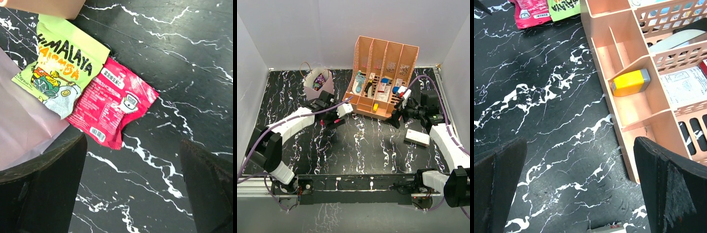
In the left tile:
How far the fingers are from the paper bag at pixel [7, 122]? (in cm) 13.2 cm
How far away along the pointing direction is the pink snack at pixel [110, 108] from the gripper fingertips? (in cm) 6.6 cm
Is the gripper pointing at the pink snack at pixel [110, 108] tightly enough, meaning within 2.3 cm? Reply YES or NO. NO
